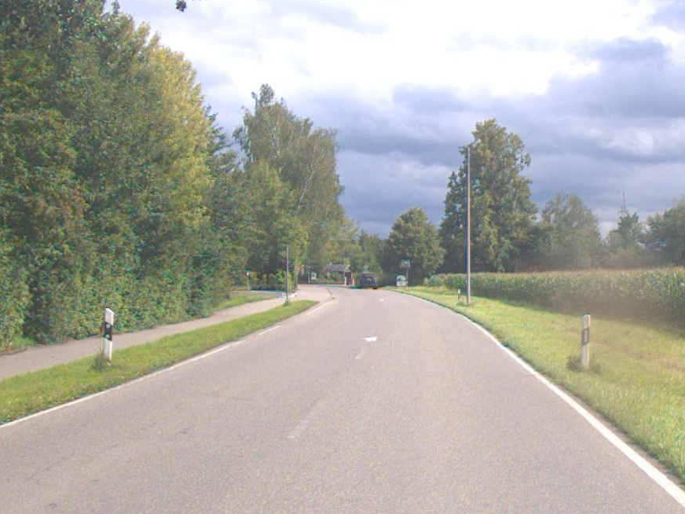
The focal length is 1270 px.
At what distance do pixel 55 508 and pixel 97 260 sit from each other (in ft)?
94.5

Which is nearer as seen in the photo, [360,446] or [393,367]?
[360,446]

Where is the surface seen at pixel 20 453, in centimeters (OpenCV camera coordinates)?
(-277, 163, 1128)

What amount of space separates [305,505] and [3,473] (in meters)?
2.85

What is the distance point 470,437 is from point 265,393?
5.51 meters

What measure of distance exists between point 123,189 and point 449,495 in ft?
95.4

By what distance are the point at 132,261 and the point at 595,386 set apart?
25762 mm

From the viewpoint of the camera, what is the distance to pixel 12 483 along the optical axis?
31.9ft

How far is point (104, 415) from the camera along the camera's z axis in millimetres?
14582

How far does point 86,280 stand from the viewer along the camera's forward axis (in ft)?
121

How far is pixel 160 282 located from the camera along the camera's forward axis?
1819 inches

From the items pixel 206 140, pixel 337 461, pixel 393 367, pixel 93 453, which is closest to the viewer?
pixel 337 461

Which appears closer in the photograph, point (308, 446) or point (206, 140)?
point (308, 446)

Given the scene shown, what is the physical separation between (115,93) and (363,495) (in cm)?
3377

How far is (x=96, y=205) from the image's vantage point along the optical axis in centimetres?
3695

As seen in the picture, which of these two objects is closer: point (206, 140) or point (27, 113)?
point (27, 113)

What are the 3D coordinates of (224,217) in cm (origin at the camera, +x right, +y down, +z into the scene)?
(-545, -176, 5988)

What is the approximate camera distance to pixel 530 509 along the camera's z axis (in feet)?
27.2

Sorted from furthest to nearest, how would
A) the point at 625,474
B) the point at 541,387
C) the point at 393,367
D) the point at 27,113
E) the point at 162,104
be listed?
the point at 162,104
the point at 27,113
the point at 393,367
the point at 541,387
the point at 625,474

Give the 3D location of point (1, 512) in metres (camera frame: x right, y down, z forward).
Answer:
(-2.21, 1.59, 8.51)

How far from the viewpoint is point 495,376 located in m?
19.9

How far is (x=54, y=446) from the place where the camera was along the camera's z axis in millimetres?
11919

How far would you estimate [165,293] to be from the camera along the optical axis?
49.8 meters
